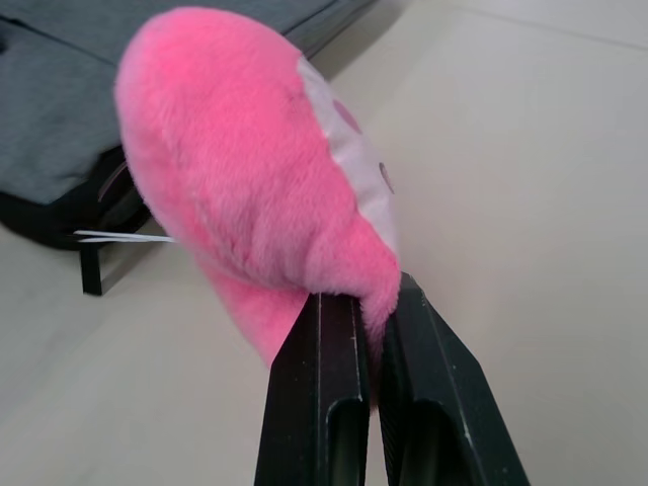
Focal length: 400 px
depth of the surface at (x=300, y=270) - 0.075 m
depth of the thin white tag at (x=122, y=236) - 0.171 m
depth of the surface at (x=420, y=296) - 0.075 m
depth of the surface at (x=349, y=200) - 0.074 m
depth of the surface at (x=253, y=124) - 0.075 m
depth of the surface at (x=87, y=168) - 0.160 m
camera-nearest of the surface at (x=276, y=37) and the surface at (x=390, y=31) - the surface at (x=276, y=37)
